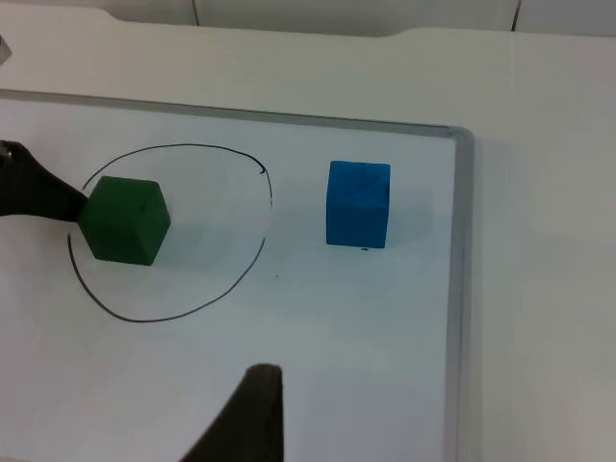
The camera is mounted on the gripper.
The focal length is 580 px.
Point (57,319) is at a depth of 44.9 centimetres.
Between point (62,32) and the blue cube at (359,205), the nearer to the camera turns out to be the blue cube at (359,205).
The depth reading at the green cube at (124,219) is 44.3 centimetres.
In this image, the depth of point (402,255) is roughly 47.3 centimetres.
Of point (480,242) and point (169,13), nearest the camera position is point (480,242).
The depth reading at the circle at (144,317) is 44.6 centimetres.
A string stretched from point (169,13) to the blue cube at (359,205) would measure 48.3 centimetres.
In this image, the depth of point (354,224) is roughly 45.9 centimetres.
